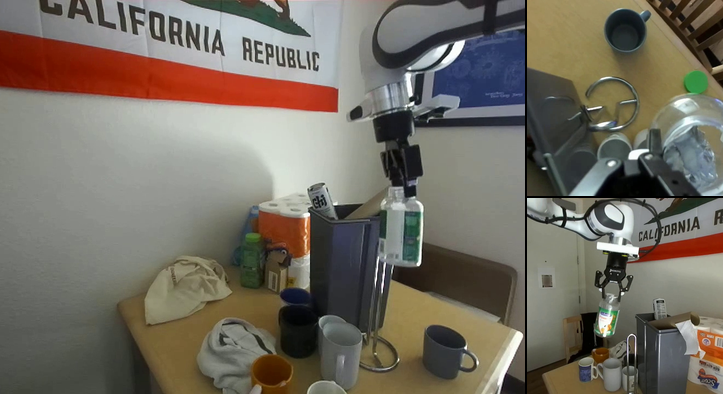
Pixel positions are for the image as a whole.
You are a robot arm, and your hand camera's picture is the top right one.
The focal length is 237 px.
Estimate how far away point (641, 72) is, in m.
0.592
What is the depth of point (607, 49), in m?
0.574
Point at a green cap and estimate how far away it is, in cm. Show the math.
Pixel: (696, 81)
Opposite edges: (683, 82), (707, 82)
Size in pixels = 707 - 683 = 24 px
True size ≈ 6.3 cm
Depth = focal length * true size / size in pixels = 237 * 6.3 / 24 = 62.2 cm
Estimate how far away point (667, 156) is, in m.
0.162
